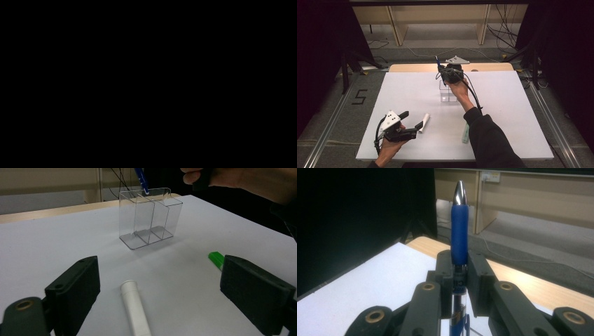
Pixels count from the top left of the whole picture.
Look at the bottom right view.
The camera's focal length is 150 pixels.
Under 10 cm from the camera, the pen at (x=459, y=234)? yes
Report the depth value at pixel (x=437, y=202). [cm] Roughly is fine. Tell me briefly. Looks like 287 cm.
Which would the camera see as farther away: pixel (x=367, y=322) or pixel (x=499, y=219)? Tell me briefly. Pixel (x=499, y=219), it's more distant.
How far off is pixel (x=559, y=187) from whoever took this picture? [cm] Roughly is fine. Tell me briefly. Its depth is about 120 cm.
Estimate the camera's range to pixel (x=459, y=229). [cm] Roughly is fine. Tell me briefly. Depth: 8 cm.
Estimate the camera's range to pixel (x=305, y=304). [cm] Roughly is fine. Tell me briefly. Depth: 32 cm.
